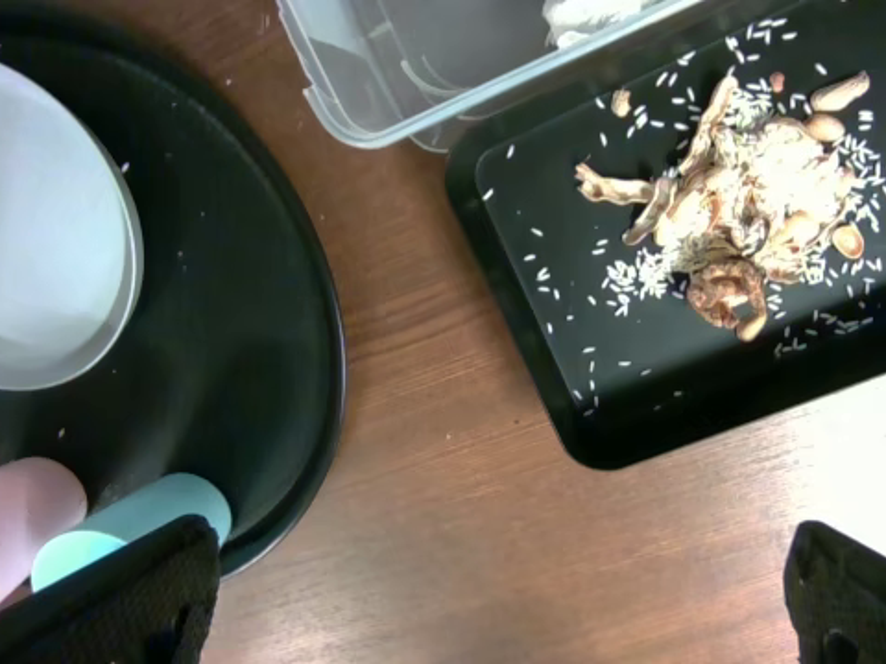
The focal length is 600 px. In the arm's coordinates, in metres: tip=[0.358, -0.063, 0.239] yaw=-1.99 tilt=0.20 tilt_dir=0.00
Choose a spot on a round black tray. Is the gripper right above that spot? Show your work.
Round black tray: pixel (211, 397)
Going straight down, the gripper lands at: (538, 289)
Error right in the picture ~ -0.199 m
Error up in the picture ~ -0.071 m
Picture right, in the arm's axes = (cos(yaw), sin(yaw)) = (cos(-1.99), sin(-1.99)) = (-0.407, -0.913)
Picture up, in the arm's axes = (-sin(yaw), cos(yaw)) = (0.913, -0.407)
Move = error right * picture right + error up * picture up = -0.199 * (-0.407, -0.913) + (-0.071) * (0.913, -0.407) = (0.016, 0.211) m
New position = tip + move = (0.358, -0.063) + (0.016, 0.211) = (0.374, 0.148) m
Length of the move = sqrt(0.016**2 + 0.211**2) = 0.212 m
Lined up (within 0.02 m)? 0.212 >= 0.02, so no
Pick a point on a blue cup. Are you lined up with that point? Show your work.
Blue cup: pixel (181, 495)
Going straight down, the gripper lands at: (538, 289)
Error right in the picture ~ -0.211 m
Error up in the picture ~ -0.126 m
Picture right, in the arm's axes = (cos(yaw), sin(yaw)) = (cos(-1.99), sin(-1.99)) = (-0.407, -0.913)
Picture up, in the arm's axes = (-sin(yaw), cos(yaw)) = (0.913, -0.407)
Move = error right * picture right + error up * picture up = -0.211 * (-0.407, -0.913) + (-0.126) * (0.913, -0.407) = (-0.029, 0.244) m
New position = tip + move = (0.358, -0.063) + (-0.029, 0.244) = (0.329, 0.181) m
Length of the move = sqrt((-0.029)**2 + 0.244**2) = 0.246 m
Lined up (within 0.02 m)? 0.246 >= 0.02, so no
